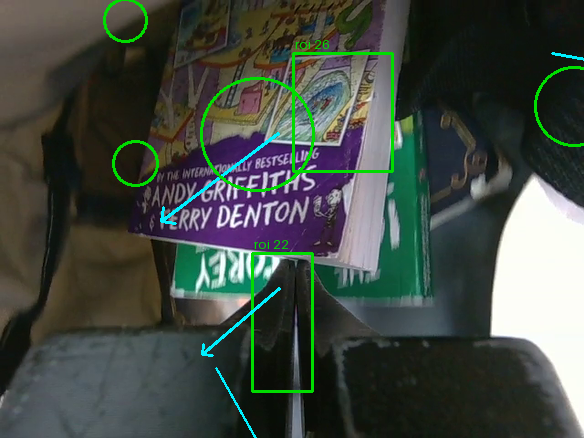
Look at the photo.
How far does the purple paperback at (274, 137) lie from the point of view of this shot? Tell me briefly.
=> Somewhere near 6 inches.
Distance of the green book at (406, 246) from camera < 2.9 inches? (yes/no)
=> No.
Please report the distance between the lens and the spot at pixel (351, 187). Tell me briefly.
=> Depth: 5 inches.
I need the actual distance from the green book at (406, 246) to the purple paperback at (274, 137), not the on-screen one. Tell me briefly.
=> Close to 3 inches.
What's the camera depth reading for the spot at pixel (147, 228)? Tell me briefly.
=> Depth: 7 inches.
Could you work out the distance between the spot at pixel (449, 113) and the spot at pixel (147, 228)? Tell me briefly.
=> Estimated: 6 inches.
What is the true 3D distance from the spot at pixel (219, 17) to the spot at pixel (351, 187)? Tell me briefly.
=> Straight line: 5 inches.
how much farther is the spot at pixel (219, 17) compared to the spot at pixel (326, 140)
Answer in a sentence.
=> The spot at pixel (219, 17) sits 2 inches further back.
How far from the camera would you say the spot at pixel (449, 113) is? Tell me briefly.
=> Estimated at 6 inches.
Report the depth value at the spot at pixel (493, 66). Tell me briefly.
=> 5 inches from the camera.
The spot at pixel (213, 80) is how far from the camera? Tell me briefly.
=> 7 inches from the camera.
